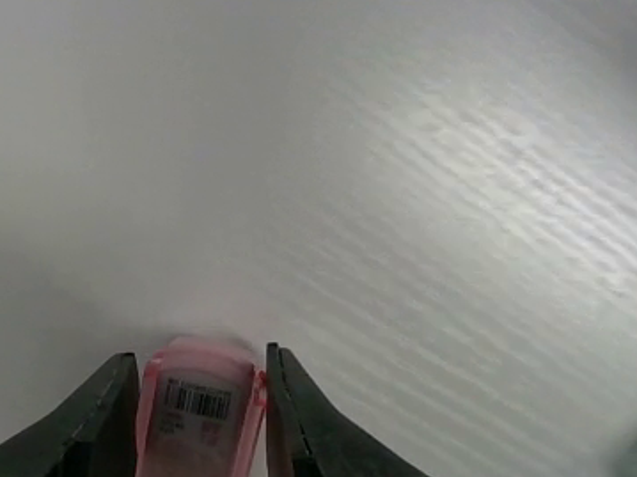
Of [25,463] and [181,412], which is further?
[181,412]

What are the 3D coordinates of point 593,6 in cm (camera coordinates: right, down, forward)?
(6.0, -5.1, 16.6)

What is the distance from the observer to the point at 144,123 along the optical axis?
0.155 metres

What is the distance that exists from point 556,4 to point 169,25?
0.281ft

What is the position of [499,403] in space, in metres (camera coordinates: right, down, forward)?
(0.041, 0.038, 0.165)

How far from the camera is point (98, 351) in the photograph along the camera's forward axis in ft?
0.506

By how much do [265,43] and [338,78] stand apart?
18mm

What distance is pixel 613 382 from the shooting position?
0.552ft

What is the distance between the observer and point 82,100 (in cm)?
15.3

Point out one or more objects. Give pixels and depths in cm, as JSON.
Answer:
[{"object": "pink marker", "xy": [187, 465], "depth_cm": 13.7}]

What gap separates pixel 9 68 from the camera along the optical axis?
15.1 centimetres

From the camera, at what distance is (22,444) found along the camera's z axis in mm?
89

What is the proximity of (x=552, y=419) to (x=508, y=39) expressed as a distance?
86mm

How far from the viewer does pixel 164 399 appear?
5.40 inches

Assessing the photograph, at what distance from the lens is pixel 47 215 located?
15.2 centimetres

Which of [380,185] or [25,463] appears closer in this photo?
[25,463]

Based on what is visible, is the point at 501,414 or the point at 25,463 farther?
the point at 501,414

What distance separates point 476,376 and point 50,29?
0.124 m
